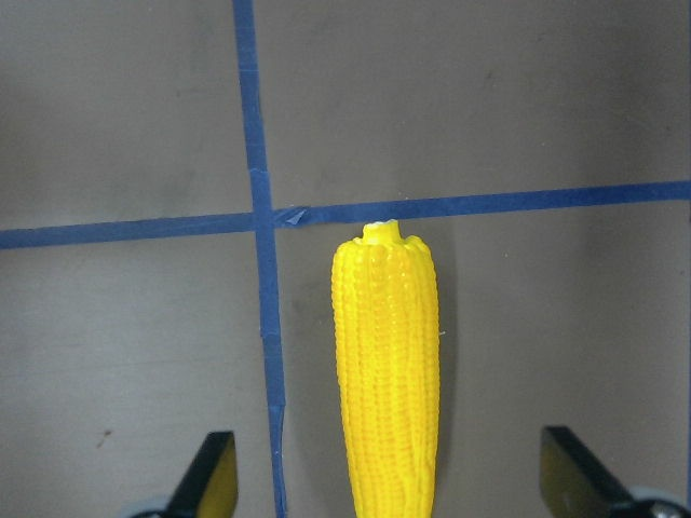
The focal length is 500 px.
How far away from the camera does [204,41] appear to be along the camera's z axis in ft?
0.831

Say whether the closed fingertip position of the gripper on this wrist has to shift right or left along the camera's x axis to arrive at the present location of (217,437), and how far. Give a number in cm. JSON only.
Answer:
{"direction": "left", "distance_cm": 4.8}

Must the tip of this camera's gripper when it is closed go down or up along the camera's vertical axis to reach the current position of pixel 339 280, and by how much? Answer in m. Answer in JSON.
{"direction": "up", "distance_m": 0.049}

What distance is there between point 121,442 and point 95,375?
41mm

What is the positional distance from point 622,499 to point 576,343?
0.596ft

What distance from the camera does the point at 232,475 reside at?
5.58 inches

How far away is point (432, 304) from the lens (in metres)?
0.237

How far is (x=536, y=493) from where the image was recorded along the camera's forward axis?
0.944ft

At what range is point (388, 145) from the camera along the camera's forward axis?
0.263 m

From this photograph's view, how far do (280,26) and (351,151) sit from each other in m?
0.072

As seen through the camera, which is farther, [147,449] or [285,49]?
[147,449]

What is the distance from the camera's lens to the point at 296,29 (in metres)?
0.254

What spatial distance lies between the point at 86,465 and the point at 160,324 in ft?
0.297

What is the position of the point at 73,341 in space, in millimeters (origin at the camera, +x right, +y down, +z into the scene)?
(-146, 43, 267)

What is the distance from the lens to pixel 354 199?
265 mm

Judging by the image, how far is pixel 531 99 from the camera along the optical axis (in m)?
0.263

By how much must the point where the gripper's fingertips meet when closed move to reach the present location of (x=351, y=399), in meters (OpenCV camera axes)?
(-0.010, 0.009, 0.079)

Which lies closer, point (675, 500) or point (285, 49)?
point (285, 49)

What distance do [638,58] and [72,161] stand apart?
300mm

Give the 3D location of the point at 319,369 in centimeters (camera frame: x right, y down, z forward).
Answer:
(-1.5, 6.0, 27.5)

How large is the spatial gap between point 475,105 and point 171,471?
0.847ft

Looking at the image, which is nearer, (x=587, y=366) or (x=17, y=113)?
(x=17, y=113)

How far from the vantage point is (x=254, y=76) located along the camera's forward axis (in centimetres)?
25.6

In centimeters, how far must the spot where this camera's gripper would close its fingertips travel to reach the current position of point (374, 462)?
8.6

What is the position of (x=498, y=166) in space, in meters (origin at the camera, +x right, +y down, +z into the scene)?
(0.080, -0.050, 0.266)
